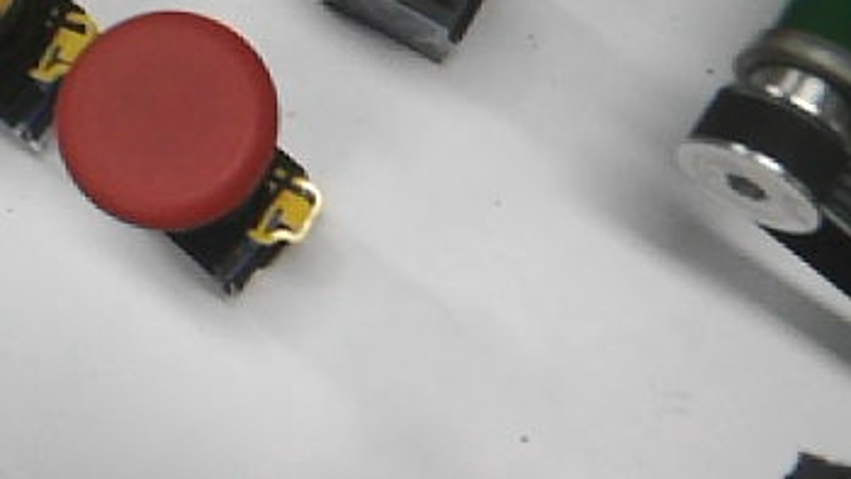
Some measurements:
**If this image were projected onto a see-through screen, is the dark red button at <168, 105> on the left or right for viewers on the projector's side?**
left

**To group a napkin with the dark red button at <168, 105>, which side of the photo, right or left, should it be placed on?**
left

